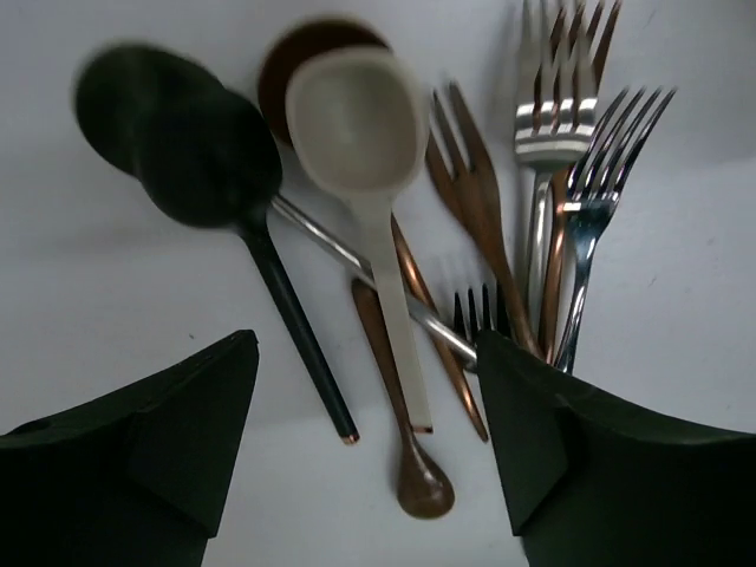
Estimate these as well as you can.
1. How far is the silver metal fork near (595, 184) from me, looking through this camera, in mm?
187 mm
